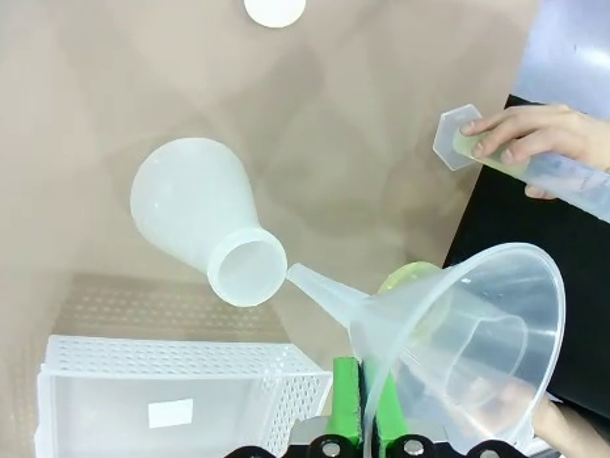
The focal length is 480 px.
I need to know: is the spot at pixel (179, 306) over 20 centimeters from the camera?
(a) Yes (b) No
a
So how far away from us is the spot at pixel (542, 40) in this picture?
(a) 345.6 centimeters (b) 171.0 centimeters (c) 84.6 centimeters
b
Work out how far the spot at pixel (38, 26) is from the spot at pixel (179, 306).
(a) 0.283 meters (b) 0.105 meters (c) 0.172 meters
a
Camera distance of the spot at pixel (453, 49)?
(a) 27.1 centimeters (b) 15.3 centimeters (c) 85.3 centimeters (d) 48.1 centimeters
d
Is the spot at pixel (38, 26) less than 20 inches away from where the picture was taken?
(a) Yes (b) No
a
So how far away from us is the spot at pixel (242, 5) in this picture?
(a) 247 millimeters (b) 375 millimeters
b
